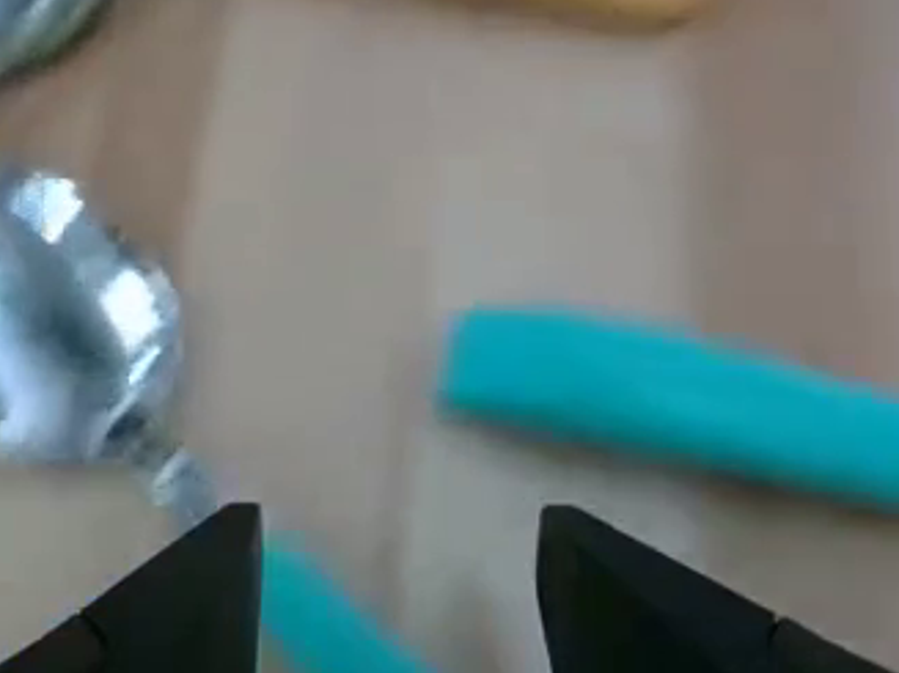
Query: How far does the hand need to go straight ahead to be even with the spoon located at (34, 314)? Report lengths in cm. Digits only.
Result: 4.0
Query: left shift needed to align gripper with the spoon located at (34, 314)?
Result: Yep.
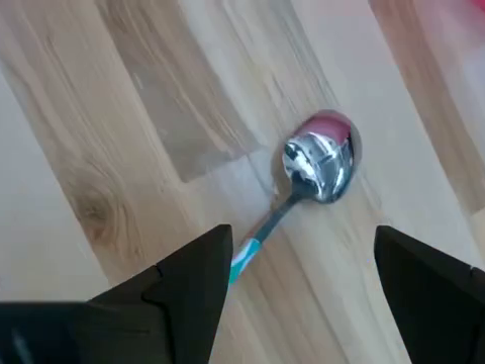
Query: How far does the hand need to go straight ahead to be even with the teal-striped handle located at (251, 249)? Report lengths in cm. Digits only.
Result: 3.0
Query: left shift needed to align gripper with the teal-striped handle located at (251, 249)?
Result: Yep.
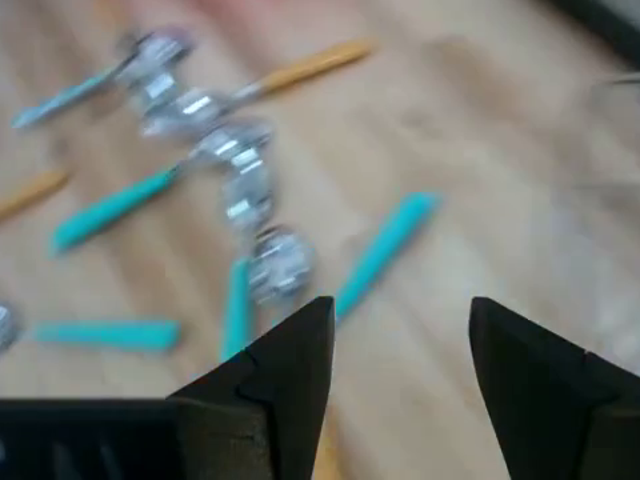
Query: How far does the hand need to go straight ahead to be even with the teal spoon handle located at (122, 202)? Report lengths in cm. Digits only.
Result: 22.9
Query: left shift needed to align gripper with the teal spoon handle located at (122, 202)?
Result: Yep.
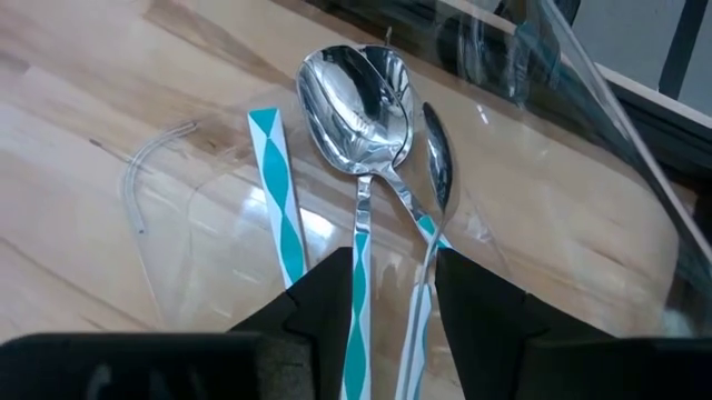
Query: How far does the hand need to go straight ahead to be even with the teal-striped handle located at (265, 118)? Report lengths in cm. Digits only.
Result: 6.5
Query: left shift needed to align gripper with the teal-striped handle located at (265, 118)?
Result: Yep.
